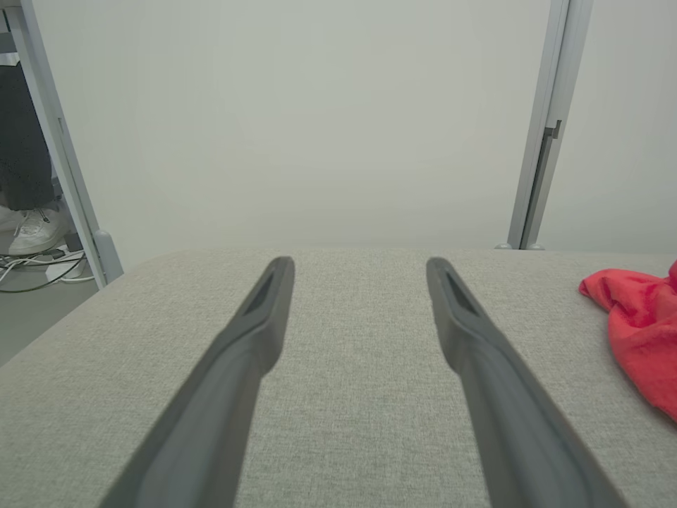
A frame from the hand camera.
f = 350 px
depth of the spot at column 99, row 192 Roughly 84.0 cm.
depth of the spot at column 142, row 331 Roughly 33.5 cm.
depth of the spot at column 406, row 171 Roughly 69.5 cm.
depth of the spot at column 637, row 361 Roughly 22.3 cm.
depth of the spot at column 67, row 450 Roughly 23.2 cm.
